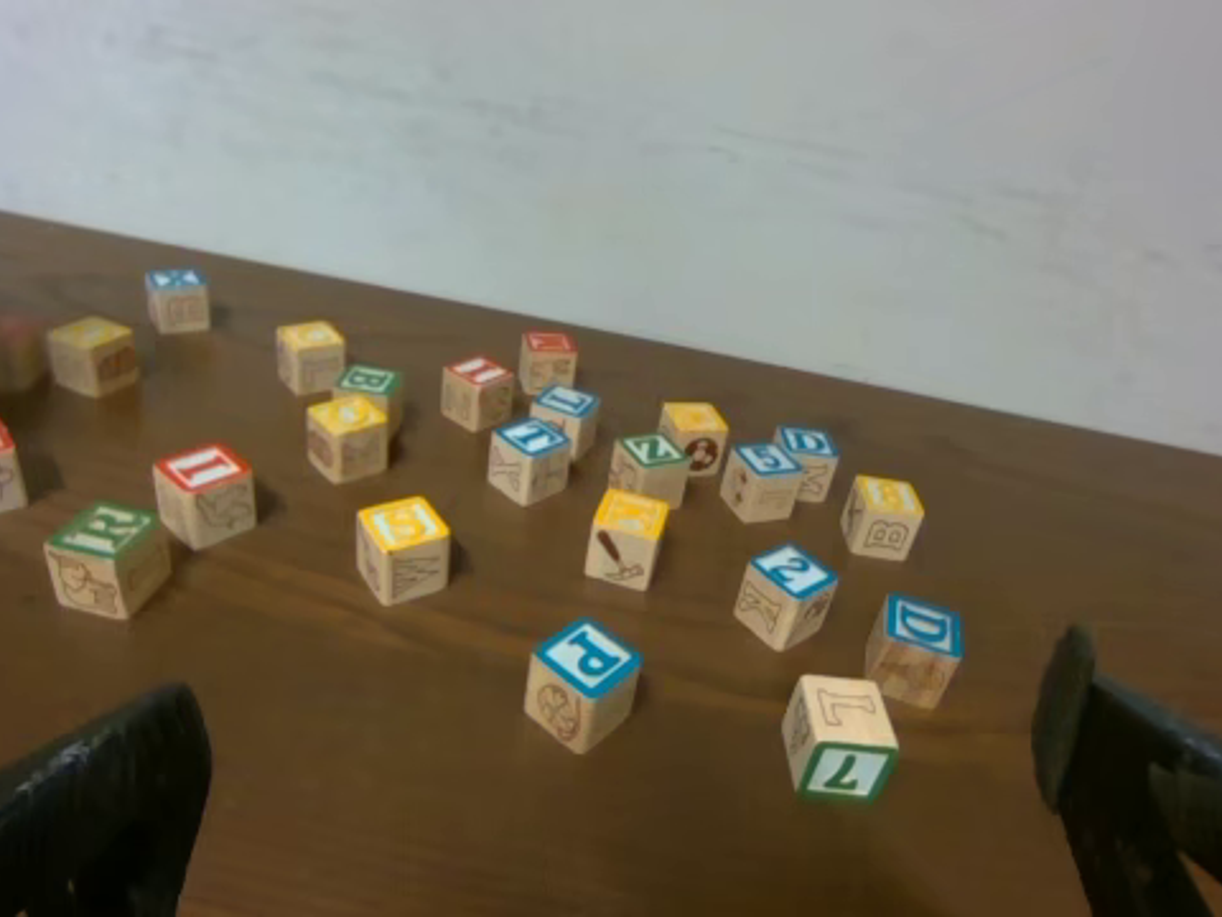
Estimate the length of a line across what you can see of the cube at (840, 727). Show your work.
Actual span ~ 4.2 cm
Edges: (840, 678), (840, 798)
Apparent span = 798 - 678 = 120 px
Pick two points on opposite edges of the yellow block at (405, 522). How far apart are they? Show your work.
Actual span ~ 2.9 cm
Edges: (370, 532), (440, 514)
Apparent span = sqrt((440 - 370)**2 + (532 - 514)**2) = 72 px
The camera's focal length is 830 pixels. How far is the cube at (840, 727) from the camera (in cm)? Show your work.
Depth = focal length * actual span / apparent span = 830 * 4.2 / 120 = 29.1 cm
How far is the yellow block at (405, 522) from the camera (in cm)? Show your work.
Depth = focal length * actual span / apparent span = 830 * 2.9 / 72 = 33.4 cm
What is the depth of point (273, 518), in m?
0.382
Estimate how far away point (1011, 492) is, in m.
0.517
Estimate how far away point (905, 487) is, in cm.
43.5
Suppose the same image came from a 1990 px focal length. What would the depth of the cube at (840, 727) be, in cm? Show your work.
Depth = focal length * actual span / apparent span = 1990 * 4.2 / 120 = 69.7 cm
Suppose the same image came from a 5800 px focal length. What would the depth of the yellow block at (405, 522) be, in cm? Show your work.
Depth = focal length * actual span / apparent span = 5800 * 2.9 / 72 = 233.6 cm
